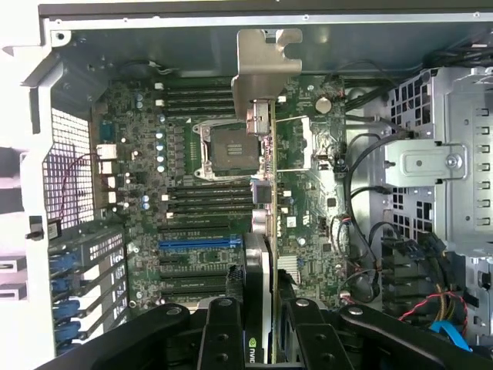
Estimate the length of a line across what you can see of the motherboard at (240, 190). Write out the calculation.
Physical size: about 30.1 cm
Edges: (97, 197), (342, 186)
Size in pixels = sqrt((342 - 97)^2 + (197 - 186)^2) = 245 px
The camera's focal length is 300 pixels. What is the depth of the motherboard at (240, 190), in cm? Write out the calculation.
Depth = focal length * physical size / size in pixels = 300 * 30.1 / 245 = 36.9 cm
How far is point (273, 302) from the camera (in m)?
0.133
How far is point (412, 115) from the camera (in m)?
0.348
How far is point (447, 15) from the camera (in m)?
0.238
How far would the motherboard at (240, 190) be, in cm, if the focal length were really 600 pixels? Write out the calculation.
Depth = focal length * physical size / size in pixels = 600 * 30.1 / 245 = 73.7 cm
